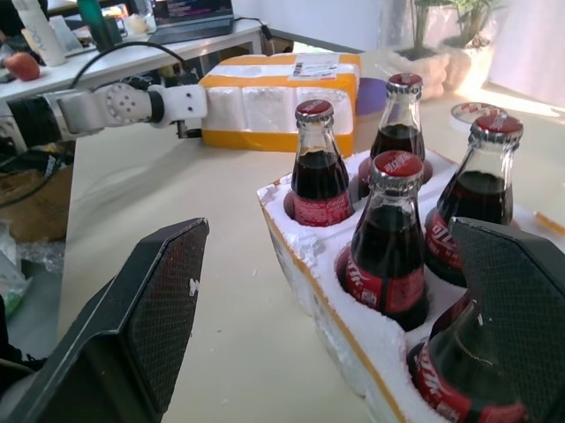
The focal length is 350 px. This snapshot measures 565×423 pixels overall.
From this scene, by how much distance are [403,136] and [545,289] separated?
0.801 ft

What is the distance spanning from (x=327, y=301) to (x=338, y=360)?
0.212 feet

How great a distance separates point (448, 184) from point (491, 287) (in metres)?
0.181

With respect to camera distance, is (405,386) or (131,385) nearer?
(131,385)

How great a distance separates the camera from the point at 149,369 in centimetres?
6.3

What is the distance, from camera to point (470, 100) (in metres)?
0.625

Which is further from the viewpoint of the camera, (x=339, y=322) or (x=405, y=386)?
(x=339, y=322)

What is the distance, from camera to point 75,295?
14.68 inches

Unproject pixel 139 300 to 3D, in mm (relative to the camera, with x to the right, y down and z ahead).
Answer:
(-25, 16, 62)

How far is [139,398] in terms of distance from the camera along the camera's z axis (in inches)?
2.49

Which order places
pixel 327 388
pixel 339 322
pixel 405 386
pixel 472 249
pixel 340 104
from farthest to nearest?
pixel 340 104, pixel 327 388, pixel 339 322, pixel 405 386, pixel 472 249

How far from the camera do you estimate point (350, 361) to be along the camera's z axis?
23.4cm

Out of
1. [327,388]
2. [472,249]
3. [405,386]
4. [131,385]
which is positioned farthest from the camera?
[327,388]

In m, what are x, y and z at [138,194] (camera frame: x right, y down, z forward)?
(-0.204, -0.023, 0.504)

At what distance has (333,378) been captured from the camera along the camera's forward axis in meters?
0.272

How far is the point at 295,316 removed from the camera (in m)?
0.319

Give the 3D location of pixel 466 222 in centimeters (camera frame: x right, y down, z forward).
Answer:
(4.9, 0.3, 9.1)

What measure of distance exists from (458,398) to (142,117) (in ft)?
1.619

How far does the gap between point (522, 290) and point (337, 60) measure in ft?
1.861

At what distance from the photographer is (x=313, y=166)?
0.266 meters

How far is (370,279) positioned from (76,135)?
427 millimetres

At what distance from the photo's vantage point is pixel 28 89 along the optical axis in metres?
1.058

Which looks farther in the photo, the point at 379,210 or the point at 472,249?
the point at 379,210
